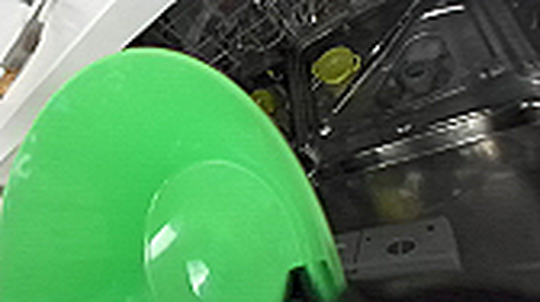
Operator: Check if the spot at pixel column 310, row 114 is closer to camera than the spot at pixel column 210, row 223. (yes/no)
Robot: No.
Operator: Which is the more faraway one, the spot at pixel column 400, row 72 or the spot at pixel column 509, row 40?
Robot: The spot at pixel column 400, row 72.
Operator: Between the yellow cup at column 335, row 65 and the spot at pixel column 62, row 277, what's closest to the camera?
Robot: The spot at pixel column 62, row 277.
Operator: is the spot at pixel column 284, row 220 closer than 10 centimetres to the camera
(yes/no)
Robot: No.
